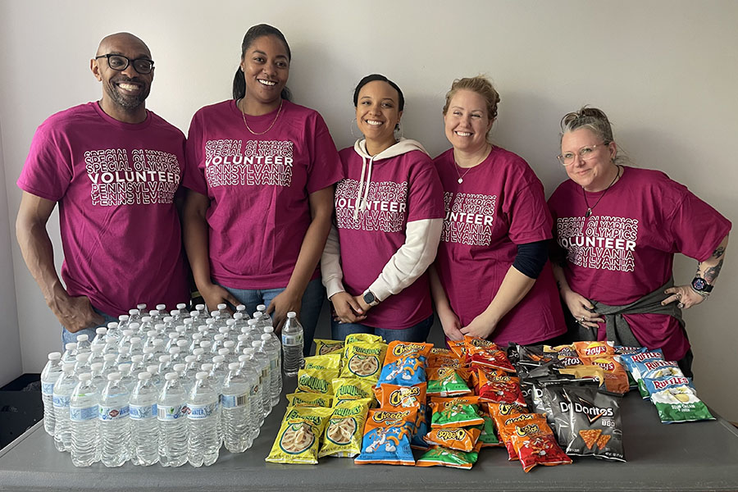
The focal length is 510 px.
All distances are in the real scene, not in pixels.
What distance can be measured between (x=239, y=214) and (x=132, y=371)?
1.01 metres

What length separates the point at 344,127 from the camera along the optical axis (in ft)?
8.86

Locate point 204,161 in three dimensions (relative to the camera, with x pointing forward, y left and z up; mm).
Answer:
(2332, 749, 383)

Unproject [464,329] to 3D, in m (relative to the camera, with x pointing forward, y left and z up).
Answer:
(2.37, -0.44, -0.39)

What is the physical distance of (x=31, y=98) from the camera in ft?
8.94

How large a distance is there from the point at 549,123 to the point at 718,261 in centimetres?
101

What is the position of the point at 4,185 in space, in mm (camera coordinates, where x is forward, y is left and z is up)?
(2818, 2006, 332)

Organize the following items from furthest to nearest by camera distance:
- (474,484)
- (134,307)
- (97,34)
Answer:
1. (97,34)
2. (134,307)
3. (474,484)

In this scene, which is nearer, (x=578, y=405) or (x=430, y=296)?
(x=578, y=405)

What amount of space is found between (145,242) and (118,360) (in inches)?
32.2

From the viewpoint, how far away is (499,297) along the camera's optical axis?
2.29 meters

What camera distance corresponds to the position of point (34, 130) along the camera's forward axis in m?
2.77

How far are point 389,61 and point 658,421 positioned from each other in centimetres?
198

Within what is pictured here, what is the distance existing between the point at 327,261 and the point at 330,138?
1.91ft

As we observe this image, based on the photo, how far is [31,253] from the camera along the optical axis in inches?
83.2

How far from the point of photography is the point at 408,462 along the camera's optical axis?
1355mm

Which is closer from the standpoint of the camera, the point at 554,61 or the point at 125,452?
the point at 125,452

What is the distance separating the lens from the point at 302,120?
93.0 inches

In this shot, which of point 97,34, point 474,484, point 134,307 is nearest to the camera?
point 474,484

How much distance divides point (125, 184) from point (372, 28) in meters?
1.42

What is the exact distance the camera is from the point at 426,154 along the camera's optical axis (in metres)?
2.36

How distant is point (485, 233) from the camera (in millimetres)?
2293

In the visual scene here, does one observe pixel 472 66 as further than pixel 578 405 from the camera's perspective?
Yes
